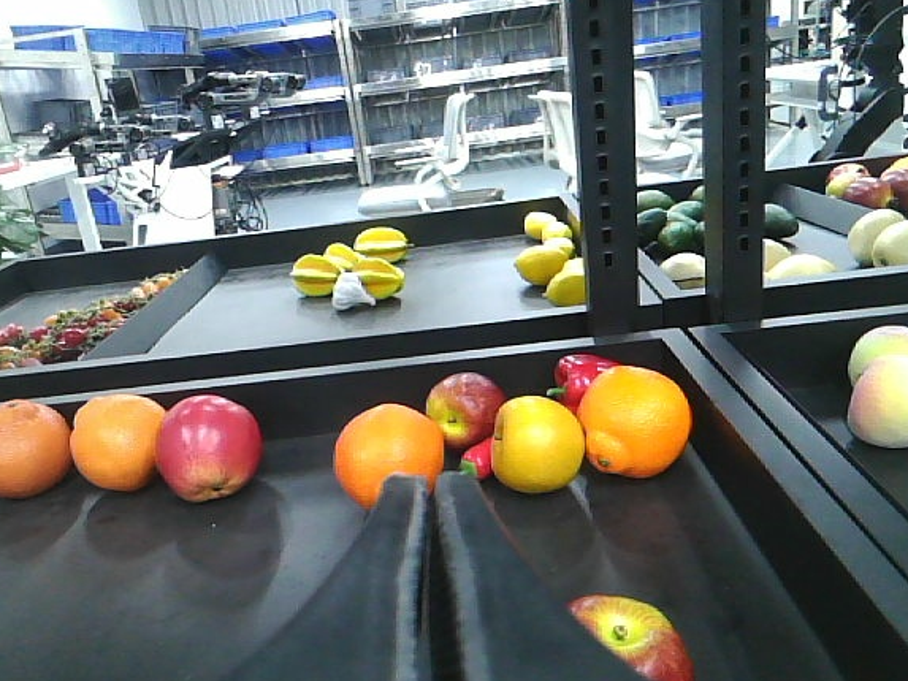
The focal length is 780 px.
Forward gap along the tool axis between gripper tips and the red apple at <640, 640>? Use cm. Leave out the unit.

20.8

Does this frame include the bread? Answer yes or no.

no

